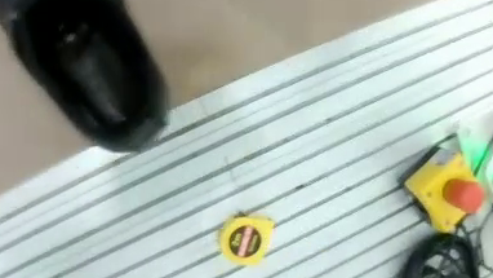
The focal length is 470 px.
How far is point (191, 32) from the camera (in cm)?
36.0
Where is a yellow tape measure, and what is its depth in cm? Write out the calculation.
Position in the image: (244, 241)
Edge pixels: (218, 231), (269, 245)
Span in the image = sqrt((269 - 218)**2 + (245 - 231)**2) = 53 px
True span ~ 6.2 cm
Distance = focal length * true span / span in the image = 470 * 6.2 / 53 = 55.0 cm
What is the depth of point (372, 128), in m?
0.56
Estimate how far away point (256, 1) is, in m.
0.36
